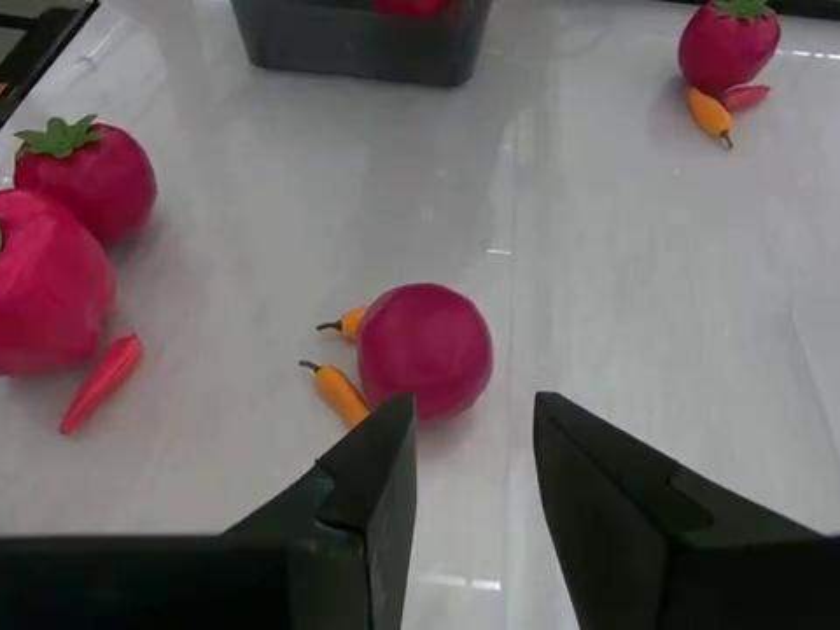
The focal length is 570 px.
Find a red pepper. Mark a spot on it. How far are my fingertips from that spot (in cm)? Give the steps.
Where the fingertips would meet: at (479, 415), depth ≈ 10.9 cm
Red pepper: at (6, 287), depth ≈ 23.3 cm
Ahead = object depth − fingertip depth = 23.3 − 10.9 = 12.4 cm
Right of the fingertips ≈ -18.4 cm
Down from the fingertips ≈ -3.1 cm
Total distance = √(ahead² + right² + down²) = √(12.4² + (-18.4)² + (-3.1)²) = 22.4 cm
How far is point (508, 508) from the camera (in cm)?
27.2
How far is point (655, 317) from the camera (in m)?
0.339
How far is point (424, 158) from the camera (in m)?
0.400
